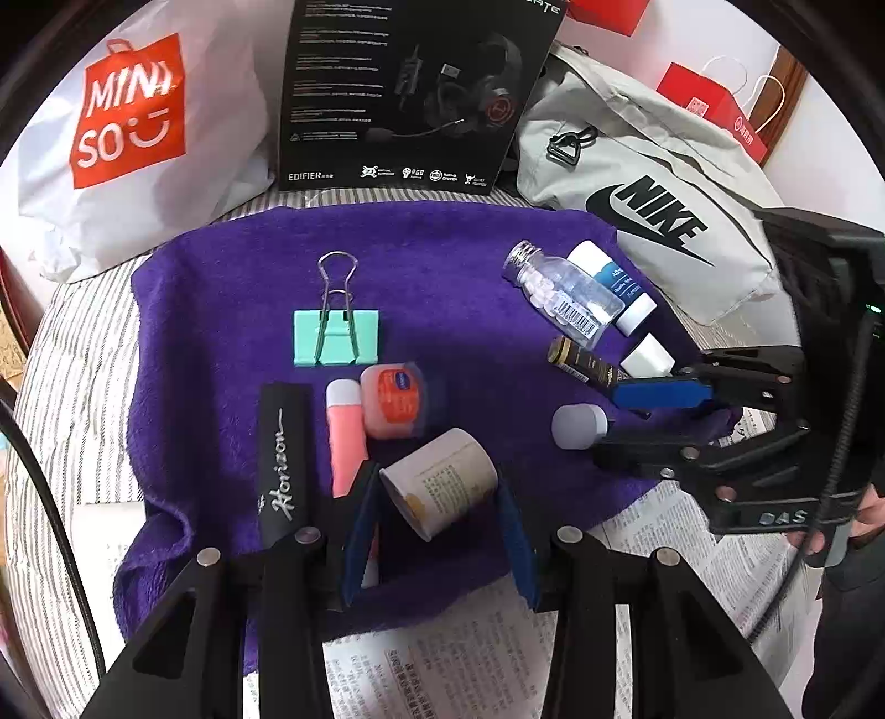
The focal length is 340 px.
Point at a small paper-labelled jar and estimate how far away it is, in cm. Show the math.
Position in the image: (443, 482)
Opposite edges: (418, 448), (465, 513)
Apparent size = sqrt((465 - 418)^2 + (513 - 448)^2) = 80 px
True size ≈ 2.6 cm
Depth = focal length * true size / apparent size = 340 * 2.6 / 80 = 11.1 cm
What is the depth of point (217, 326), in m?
0.153
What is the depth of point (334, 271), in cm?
19.3
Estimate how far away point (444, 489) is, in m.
0.100
